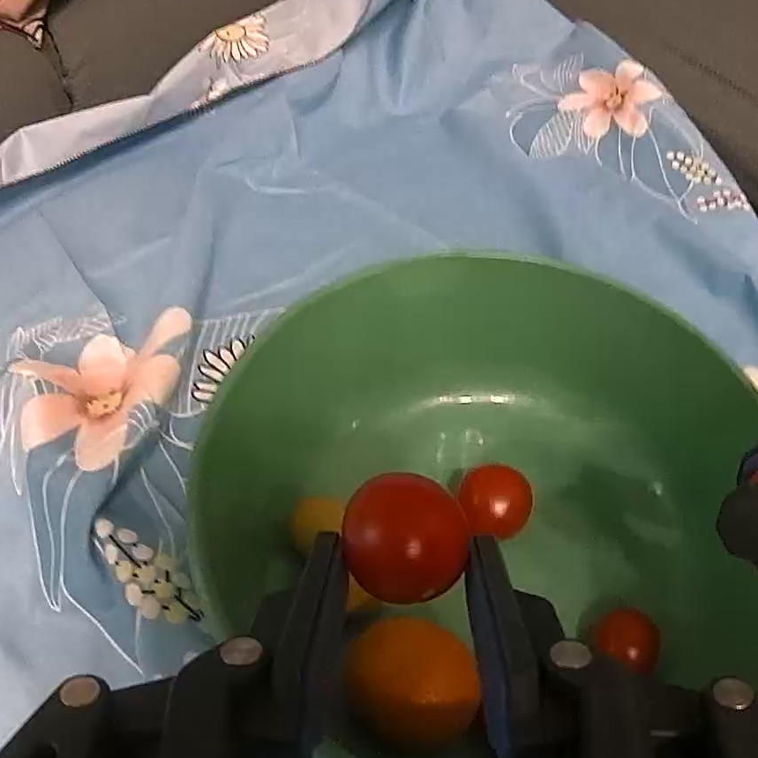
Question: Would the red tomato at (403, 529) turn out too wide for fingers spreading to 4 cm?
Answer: No.

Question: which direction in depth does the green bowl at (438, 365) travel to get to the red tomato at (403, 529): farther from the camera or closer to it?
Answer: closer

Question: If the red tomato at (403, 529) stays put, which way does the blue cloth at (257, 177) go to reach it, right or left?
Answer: right

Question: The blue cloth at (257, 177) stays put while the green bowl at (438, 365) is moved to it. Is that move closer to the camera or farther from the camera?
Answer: farther

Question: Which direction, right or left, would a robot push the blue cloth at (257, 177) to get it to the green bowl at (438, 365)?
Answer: right

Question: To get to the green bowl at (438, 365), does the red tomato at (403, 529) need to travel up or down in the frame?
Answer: up

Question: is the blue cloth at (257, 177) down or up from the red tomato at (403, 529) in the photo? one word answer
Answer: up

